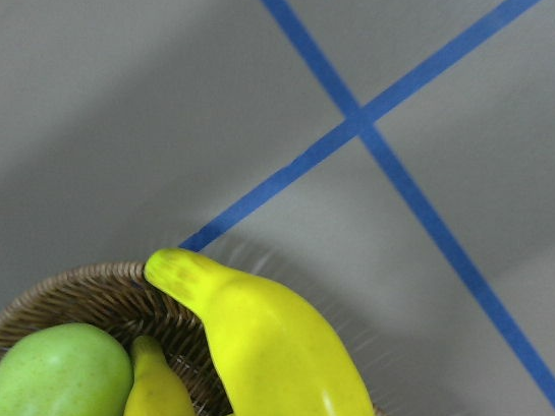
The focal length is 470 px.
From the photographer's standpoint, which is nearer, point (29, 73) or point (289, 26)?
point (289, 26)

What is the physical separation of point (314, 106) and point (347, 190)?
0.049 metres

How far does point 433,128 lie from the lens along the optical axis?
0.798 ft

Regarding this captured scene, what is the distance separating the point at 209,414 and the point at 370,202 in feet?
0.521

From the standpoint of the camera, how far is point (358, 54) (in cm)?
24.2

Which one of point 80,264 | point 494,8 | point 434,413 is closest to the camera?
point 494,8

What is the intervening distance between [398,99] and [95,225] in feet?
0.625

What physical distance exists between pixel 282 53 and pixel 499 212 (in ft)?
0.462

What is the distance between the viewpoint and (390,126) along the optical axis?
24.6 cm

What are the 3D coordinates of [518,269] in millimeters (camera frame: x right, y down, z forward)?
(128, 32, 249)

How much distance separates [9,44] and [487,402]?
1.122ft

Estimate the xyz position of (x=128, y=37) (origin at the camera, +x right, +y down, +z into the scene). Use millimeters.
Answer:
(-83, -95, 260)

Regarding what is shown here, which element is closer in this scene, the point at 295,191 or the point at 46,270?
the point at 295,191

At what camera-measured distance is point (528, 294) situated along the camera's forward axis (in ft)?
0.821

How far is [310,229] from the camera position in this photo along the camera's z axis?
263mm

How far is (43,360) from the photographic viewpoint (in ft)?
0.778

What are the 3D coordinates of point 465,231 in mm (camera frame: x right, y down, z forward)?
(100, 12, 250)

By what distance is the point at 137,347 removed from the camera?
0.263m

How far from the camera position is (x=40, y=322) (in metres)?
0.265

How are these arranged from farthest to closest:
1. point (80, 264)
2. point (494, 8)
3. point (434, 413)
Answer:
1. point (80, 264)
2. point (434, 413)
3. point (494, 8)

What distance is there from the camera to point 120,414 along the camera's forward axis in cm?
24.6

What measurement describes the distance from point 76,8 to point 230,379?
0.223 m

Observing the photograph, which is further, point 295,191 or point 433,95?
point 295,191
